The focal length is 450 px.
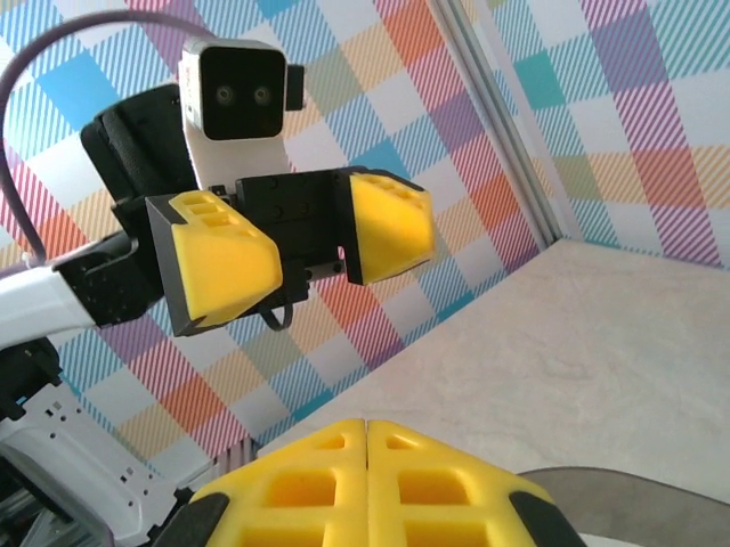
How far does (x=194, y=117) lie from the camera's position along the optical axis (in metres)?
0.206

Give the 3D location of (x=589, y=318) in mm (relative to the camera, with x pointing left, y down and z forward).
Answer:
(-329, 62, 639)

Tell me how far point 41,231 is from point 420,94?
0.674 meters

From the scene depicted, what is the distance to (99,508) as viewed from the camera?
46.3cm

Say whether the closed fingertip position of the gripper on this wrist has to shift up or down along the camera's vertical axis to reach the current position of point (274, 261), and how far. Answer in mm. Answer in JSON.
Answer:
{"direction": "up", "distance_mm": 40}

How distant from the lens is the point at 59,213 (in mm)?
703

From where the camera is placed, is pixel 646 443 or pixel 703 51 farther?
pixel 703 51

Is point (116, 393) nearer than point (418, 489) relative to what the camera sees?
No

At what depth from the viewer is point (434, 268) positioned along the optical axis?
889 mm

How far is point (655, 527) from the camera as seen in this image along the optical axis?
1.220ft

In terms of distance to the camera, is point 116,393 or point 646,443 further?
point 116,393

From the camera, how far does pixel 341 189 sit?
0.237 metres

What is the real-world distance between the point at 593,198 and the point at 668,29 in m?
0.310

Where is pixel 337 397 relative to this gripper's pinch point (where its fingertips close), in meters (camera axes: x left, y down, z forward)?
(0.042, 0.187, 0.721)

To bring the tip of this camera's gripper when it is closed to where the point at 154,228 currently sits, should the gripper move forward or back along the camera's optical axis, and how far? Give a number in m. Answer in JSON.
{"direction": "forward", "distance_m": 0.082}

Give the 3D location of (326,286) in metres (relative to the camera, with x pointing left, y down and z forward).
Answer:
(0.061, 0.022, 0.839)

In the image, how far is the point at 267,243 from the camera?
151 millimetres

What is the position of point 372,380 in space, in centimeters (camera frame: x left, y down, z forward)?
(-2.3, 18.8, 80.4)

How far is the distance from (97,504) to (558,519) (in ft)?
1.779

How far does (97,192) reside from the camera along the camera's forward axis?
2.330 ft

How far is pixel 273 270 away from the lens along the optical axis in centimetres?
15.0

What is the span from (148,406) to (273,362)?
0.232 m

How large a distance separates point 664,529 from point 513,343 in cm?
33.2

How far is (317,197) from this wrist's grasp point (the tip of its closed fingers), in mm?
166

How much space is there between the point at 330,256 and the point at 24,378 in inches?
14.84

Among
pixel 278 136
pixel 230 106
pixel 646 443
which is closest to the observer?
pixel 230 106

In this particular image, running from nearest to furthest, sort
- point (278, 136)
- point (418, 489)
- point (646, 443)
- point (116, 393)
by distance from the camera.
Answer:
point (418, 489) < point (278, 136) < point (646, 443) < point (116, 393)
